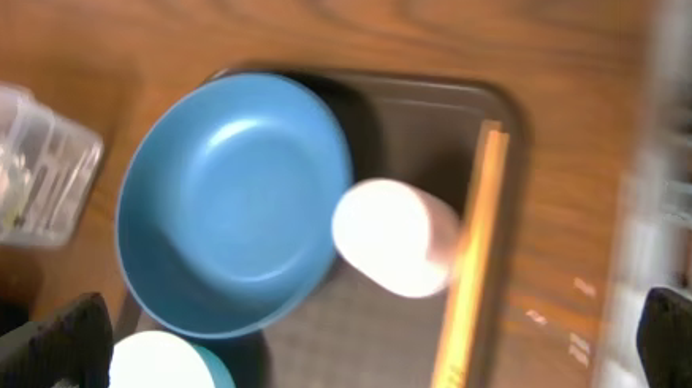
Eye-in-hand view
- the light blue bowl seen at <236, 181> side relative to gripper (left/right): Left.
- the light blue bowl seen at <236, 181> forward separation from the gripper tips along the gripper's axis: 31.8 cm.
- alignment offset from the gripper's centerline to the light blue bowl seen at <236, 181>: 12.4 cm left, 13.8 cm down.
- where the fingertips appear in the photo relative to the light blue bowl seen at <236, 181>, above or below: Below.
